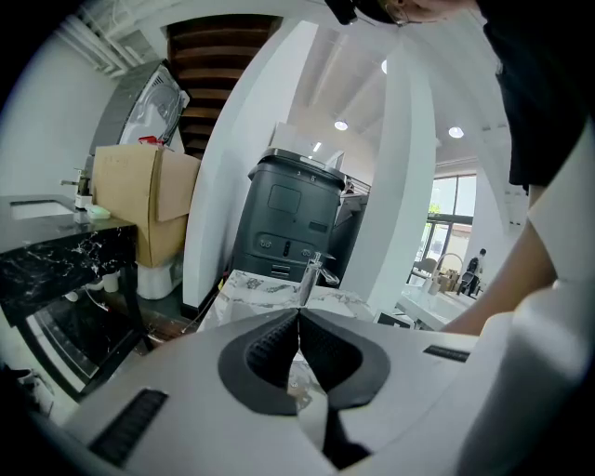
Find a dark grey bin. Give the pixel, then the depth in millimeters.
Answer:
(293, 218), 729 millimeters

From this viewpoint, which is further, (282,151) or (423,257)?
(423,257)

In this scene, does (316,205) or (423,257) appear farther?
(423,257)

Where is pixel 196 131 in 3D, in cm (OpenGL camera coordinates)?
(-150.3, 162.6, -151.8)

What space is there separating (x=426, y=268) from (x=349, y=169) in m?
4.073

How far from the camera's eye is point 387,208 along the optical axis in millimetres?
554

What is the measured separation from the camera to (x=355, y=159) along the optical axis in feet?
14.737

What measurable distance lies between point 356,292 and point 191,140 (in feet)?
9.675

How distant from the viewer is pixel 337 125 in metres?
4.103

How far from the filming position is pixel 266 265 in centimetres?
73.6

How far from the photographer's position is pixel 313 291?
459 mm

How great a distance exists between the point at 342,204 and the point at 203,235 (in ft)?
3.435

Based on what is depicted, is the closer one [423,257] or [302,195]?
[302,195]

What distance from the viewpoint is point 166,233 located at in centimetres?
45.8

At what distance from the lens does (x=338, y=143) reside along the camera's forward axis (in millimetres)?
4313

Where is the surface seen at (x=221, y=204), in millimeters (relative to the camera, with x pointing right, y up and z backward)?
(-431, 201, -734)

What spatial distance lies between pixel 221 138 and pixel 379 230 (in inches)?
32.81

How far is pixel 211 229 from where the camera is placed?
0.676 metres
